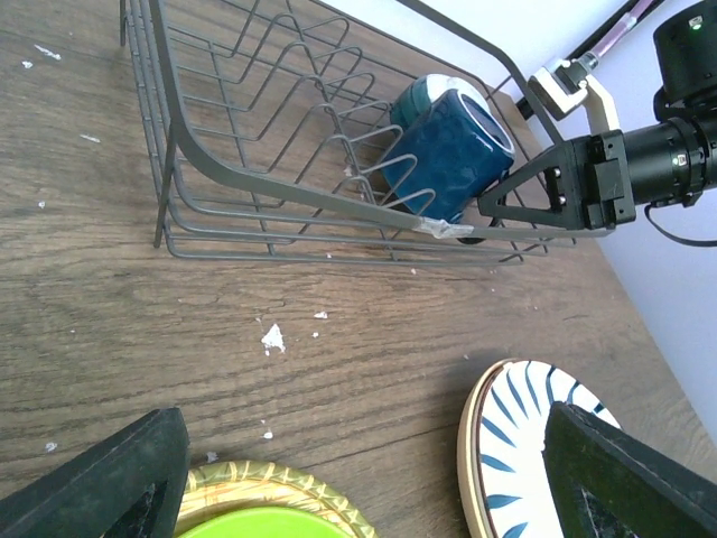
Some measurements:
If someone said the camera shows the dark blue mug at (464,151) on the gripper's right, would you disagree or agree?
agree
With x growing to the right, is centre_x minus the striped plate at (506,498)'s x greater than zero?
no
